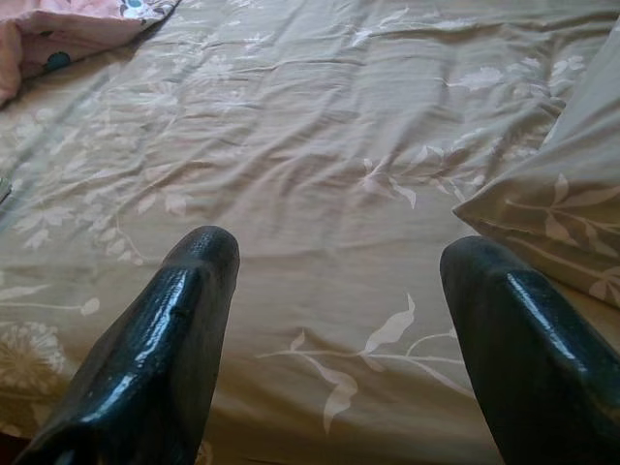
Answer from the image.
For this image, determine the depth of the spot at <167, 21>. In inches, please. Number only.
31.4

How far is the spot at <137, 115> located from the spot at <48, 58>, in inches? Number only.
10.4

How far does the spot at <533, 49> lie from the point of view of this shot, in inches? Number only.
23.4

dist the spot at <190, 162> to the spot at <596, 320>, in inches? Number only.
19.4

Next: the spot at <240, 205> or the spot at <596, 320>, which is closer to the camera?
spot at <596, 320>

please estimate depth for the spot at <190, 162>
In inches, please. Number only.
21.0

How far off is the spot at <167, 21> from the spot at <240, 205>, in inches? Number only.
22.2

